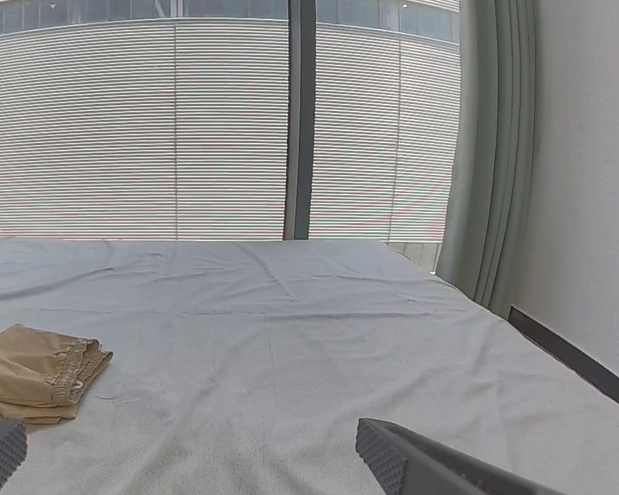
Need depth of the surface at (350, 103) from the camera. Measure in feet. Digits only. 5.0
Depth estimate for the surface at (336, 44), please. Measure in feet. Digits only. 4.7
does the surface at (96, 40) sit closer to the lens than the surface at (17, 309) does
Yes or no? no
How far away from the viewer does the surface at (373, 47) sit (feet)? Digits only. 4.8
